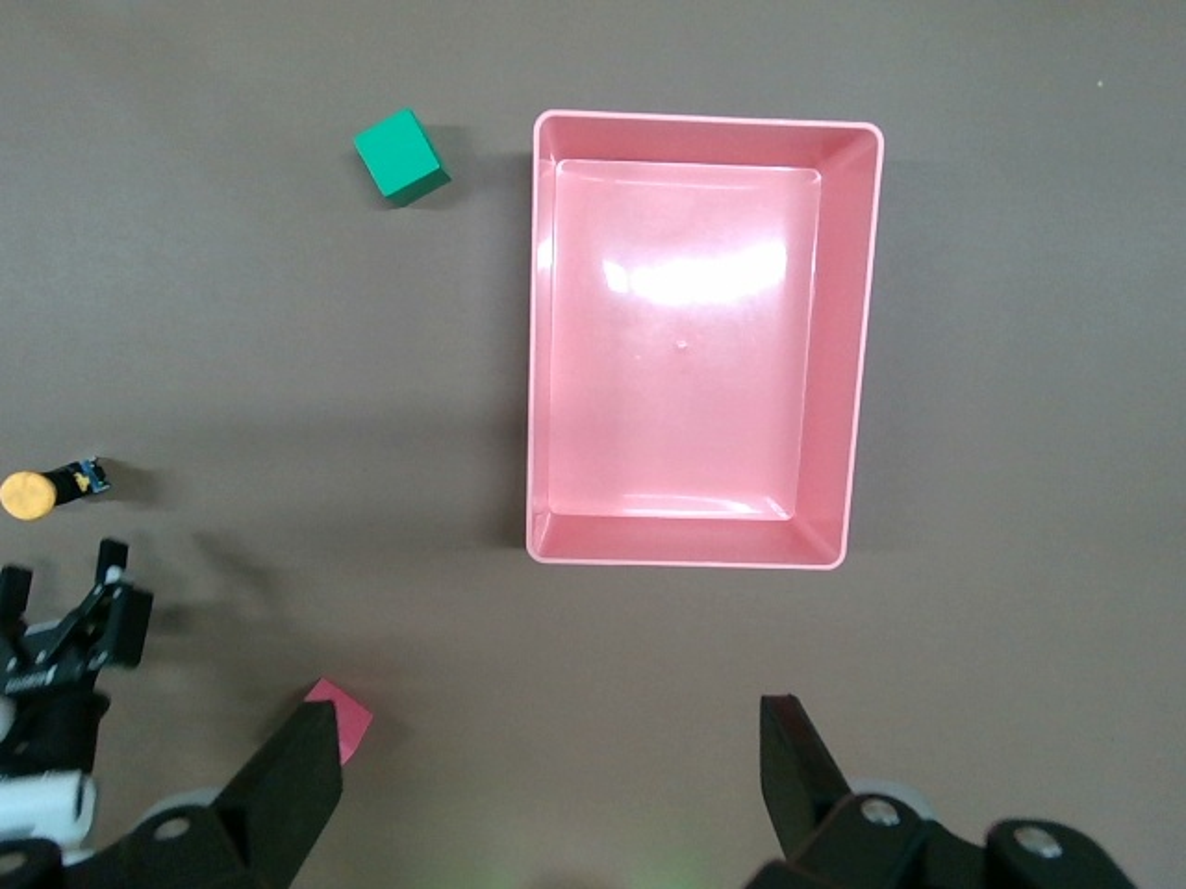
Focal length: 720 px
<question>Looking at the green cube at pixel (397, 152), how wide is it (inches)?</question>
<answer>Around 2 in</answer>
